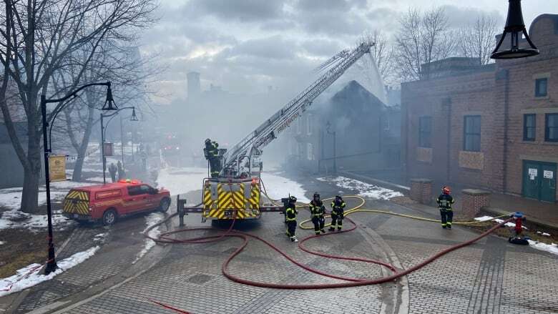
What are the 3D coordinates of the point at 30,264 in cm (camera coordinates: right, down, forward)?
(-722, 311, 1158)

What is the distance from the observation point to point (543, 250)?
39.6 ft

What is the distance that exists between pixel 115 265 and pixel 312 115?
28264 mm

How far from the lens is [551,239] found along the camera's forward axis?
12961 millimetres

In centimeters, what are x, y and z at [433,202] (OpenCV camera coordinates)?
(785, 233, 2031)

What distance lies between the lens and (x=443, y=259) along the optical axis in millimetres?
11258

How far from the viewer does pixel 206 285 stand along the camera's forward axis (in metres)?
9.67

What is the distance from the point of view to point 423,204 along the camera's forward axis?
20094 mm

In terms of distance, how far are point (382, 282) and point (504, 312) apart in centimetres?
257

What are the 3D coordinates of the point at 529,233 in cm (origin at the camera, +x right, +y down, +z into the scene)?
(865, 264, 1377)

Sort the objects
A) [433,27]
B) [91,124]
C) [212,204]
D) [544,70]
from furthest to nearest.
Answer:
[433,27] → [91,124] → [544,70] → [212,204]

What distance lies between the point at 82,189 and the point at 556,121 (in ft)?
70.3

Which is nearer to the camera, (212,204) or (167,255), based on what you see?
(167,255)

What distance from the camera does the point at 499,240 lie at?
1324cm

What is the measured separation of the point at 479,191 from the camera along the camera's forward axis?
17.0m

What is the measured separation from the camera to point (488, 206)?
54.9 feet

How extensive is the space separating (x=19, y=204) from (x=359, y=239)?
16.3 m

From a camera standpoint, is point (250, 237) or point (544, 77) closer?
point (250, 237)

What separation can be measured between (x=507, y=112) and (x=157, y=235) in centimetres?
1872

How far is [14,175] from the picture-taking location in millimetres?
26703

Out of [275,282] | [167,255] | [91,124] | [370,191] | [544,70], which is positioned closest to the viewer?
[275,282]

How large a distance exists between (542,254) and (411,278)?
4.87 meters

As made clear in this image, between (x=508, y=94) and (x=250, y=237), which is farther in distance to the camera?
(x=508, y=94)
